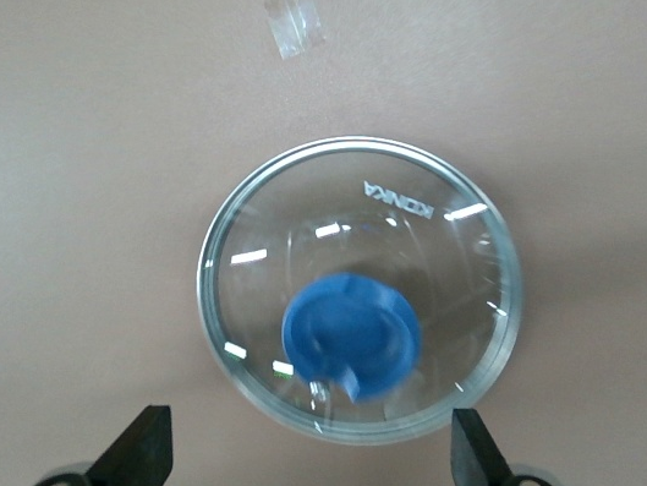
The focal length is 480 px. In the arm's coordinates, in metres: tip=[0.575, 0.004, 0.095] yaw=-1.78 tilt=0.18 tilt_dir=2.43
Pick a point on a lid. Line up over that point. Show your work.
Lid: at (360, 284)
Spot straight below the gripper: (337, 319)
Gap right in the image ≈ 0.012 m
Gap up in the image ≈ 0.017 m
Image right, in the arm's axes = (cos(yaw), sin(yaw)) = (cos(-1.78), sin(-1.78)) = (-0.208, -0.978)
Image up, in the arm's axes = (-sin(yaw), cos(yaw)) = (0.978, -0.208)
Move = gap right × image right + gap up × image up = 0.012 × (-0.208, -0.978) + 0.017 × (0.978, -0.208) = (0.014, -0.015) m
Goal = tip + move = (0.575, 0.004) + (0.014, -0.015) = (0.589, -0.011) m
Distance to move = √(0.014² + (-0.015)²) = 0.021 m
Lined up to begin with (within 0.02 m)? 0.021 ≥ 0.02, so no
